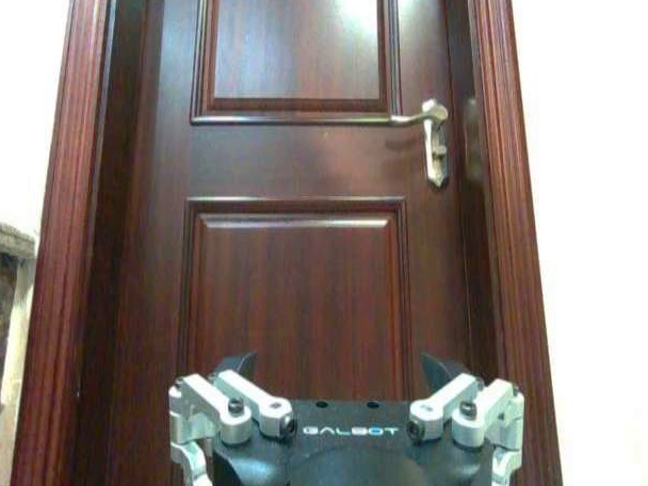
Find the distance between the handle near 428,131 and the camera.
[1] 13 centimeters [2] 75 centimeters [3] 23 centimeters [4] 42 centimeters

2

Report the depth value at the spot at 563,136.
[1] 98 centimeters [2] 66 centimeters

2

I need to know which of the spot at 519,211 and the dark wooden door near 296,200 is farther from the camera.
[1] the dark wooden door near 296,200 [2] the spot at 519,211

1

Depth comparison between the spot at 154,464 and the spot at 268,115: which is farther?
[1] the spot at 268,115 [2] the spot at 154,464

1

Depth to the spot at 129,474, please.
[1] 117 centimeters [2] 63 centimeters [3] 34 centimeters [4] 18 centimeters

2

